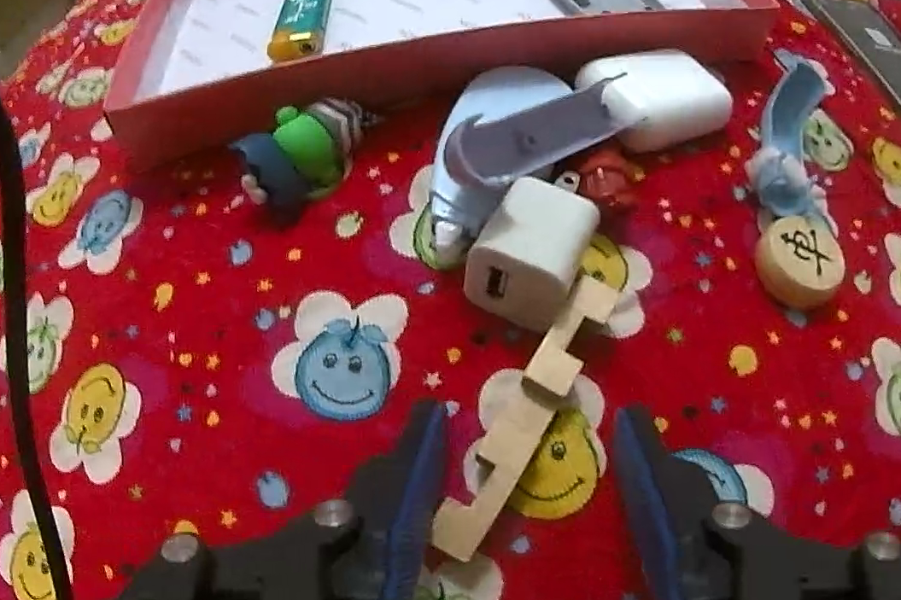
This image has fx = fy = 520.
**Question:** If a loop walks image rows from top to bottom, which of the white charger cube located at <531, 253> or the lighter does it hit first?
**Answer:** the lighter

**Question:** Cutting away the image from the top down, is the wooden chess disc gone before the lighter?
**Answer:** no

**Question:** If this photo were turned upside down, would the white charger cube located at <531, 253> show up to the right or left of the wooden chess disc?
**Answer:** right

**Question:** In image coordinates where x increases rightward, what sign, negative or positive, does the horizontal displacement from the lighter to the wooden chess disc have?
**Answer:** positive

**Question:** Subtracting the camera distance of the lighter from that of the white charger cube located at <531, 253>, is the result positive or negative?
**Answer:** negative

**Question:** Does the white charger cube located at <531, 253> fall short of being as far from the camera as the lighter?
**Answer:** yes

